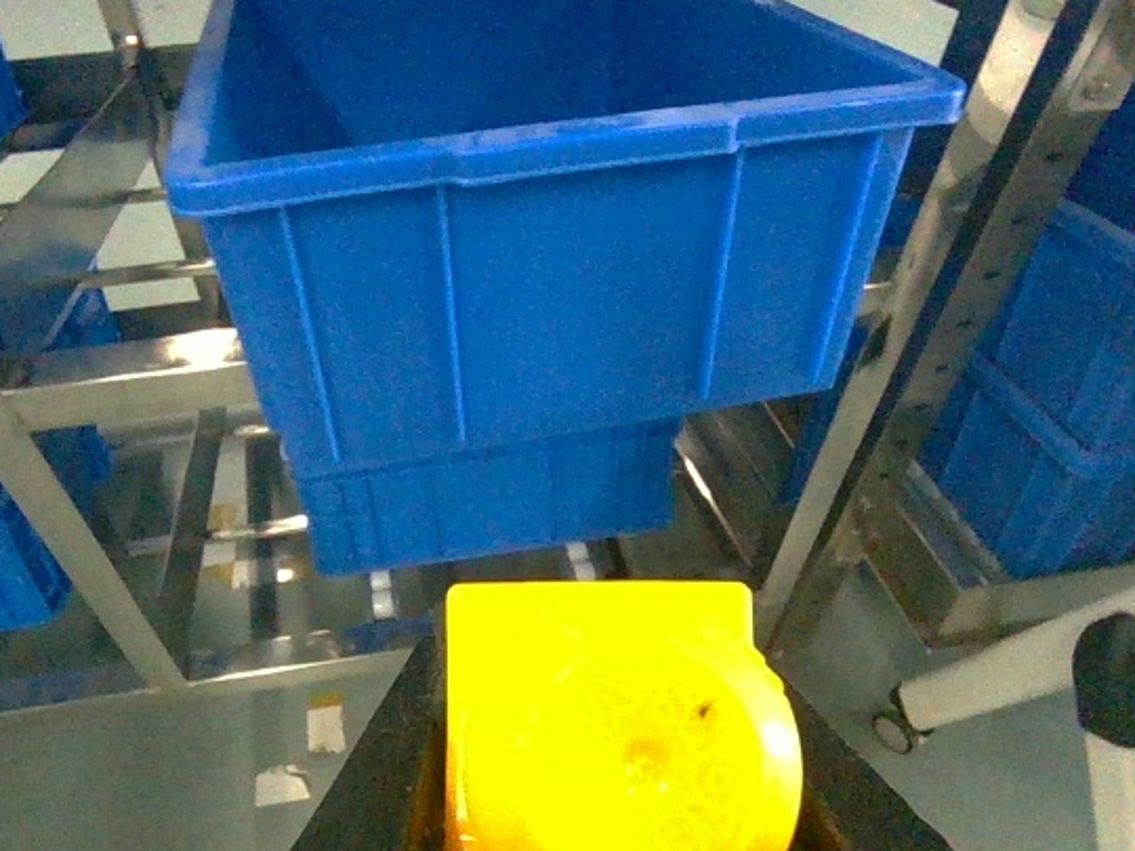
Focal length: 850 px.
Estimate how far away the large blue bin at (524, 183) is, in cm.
37.2
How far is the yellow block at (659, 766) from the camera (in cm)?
7.0
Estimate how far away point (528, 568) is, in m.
1.250
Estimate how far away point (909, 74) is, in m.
0.396
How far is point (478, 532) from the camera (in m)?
0.952
